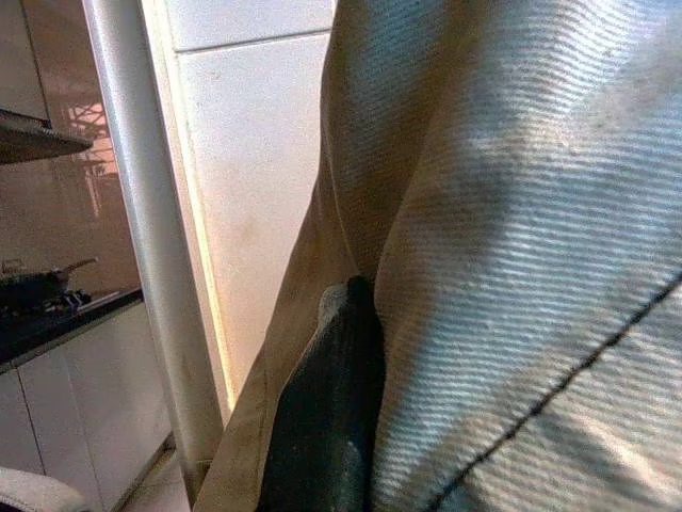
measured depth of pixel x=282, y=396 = 6.7 centimetres.
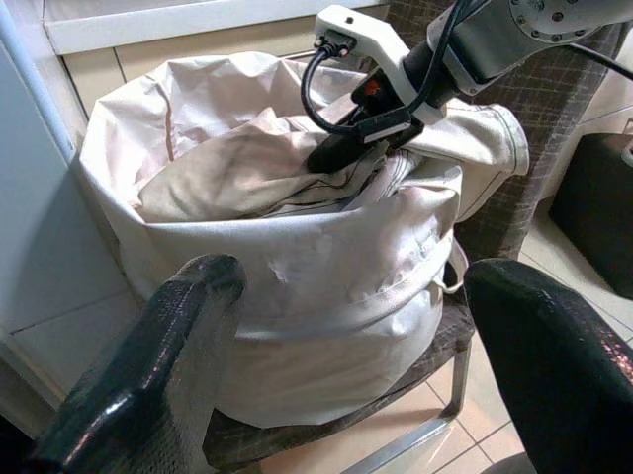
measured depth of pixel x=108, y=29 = 52.7 centimetres.
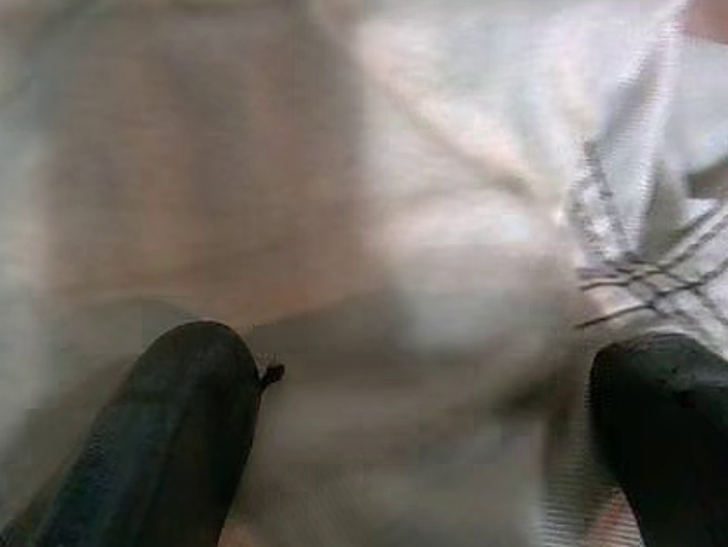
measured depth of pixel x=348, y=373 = 10.0 centimetres.
